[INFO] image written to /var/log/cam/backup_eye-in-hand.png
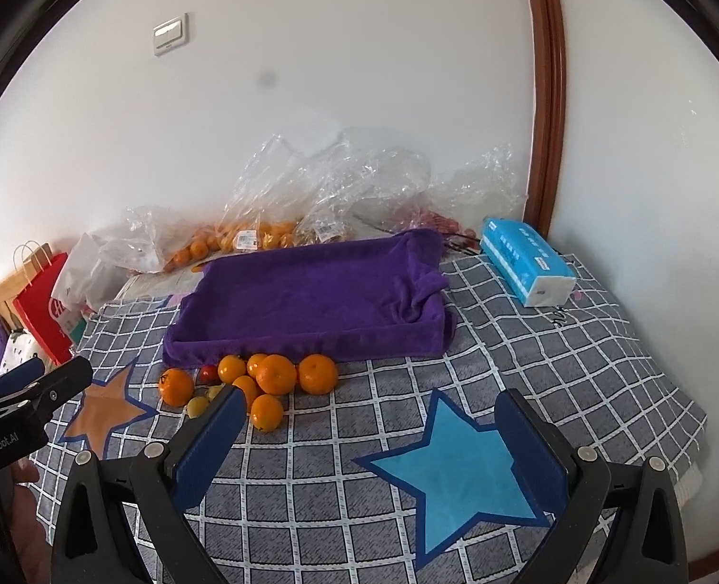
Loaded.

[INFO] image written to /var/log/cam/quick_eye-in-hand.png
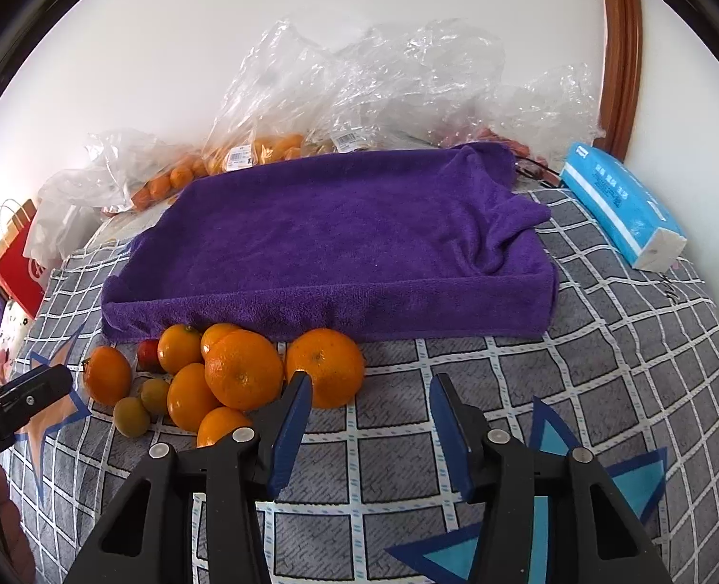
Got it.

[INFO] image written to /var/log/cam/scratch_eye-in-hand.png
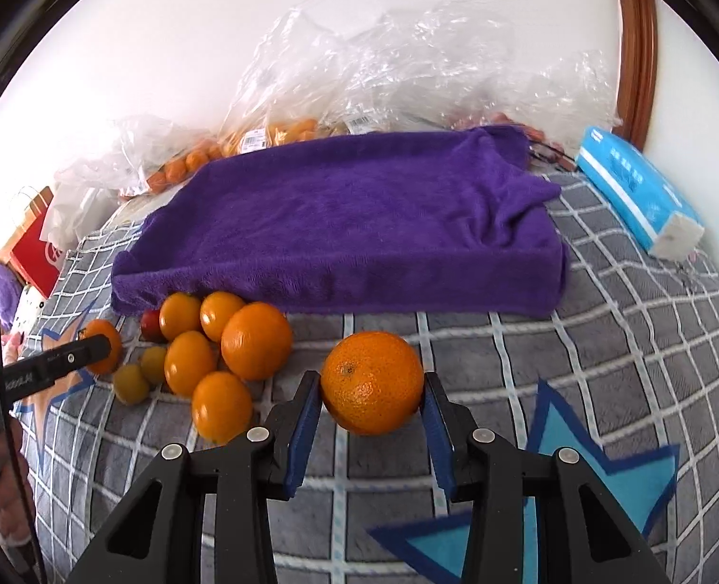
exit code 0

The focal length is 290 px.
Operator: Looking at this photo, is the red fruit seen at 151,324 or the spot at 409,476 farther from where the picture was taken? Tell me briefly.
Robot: The red fruit seen at 151,324 is the farther one.
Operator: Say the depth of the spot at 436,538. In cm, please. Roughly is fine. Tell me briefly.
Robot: About 8 centimeters.
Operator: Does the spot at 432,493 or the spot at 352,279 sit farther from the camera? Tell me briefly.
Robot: The spot at 352,279 sits farther back.
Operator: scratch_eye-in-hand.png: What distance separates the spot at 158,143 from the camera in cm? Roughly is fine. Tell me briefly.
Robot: About 33 centimeters from the camera.
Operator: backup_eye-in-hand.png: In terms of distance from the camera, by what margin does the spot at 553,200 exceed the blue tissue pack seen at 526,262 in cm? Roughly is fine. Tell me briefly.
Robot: Estimated 21 centimeters.
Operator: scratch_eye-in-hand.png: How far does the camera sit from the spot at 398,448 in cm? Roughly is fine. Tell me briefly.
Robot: The spot at 398,448 sits about 12 centimeters away.
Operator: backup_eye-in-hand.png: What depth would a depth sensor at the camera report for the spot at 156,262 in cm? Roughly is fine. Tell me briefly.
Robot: The depth is 47 centimeters.
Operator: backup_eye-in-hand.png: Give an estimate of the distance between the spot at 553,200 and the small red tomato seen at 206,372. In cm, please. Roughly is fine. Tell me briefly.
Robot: approx 74 centimeters
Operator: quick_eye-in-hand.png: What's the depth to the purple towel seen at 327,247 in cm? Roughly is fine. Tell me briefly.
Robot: I'd say 23 centimeters.
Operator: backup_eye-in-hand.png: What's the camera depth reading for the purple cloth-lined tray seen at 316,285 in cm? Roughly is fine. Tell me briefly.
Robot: I'd estimate 42 centimeters.
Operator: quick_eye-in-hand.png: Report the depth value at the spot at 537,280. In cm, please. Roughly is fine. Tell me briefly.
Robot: It's roughly 15 centimeters from the lens.
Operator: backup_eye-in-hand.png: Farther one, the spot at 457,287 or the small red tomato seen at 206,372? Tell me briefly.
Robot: Probably the spot at 457,287.
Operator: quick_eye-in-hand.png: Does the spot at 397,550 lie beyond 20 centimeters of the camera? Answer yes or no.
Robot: no
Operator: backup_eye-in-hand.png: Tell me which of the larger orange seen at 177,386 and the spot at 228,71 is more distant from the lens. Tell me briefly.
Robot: It's the spot at 228,71.
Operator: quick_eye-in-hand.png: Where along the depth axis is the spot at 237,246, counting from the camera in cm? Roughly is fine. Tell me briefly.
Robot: Roughly 25 centimeters.
